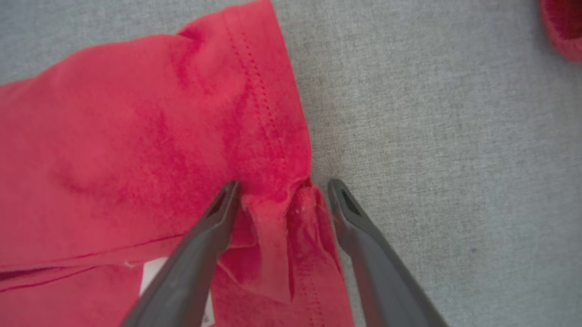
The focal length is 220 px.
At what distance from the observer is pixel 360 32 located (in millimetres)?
95

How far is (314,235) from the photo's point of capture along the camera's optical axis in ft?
0.317

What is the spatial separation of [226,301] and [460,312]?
11.3cm

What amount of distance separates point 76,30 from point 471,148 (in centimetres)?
19.2

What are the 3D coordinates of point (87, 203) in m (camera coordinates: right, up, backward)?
(-0.095, -0.011, -0.101)

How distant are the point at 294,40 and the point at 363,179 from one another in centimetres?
6.7

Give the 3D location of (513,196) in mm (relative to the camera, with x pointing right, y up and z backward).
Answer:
(100, -8, -96)

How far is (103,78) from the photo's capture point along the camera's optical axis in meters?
0.094

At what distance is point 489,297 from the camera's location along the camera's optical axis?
10.2 cm

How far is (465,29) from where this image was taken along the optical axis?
0.307 ft

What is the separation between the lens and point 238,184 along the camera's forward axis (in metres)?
0.097

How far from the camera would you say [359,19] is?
0.312 feet

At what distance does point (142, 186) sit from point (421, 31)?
0.141 metres

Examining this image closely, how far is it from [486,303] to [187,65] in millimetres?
176

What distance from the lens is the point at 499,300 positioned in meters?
0.102

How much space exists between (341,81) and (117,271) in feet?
0.459

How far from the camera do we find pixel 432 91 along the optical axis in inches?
3.74

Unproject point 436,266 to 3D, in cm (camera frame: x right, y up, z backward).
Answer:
(6.7, -4.0, -10.1)
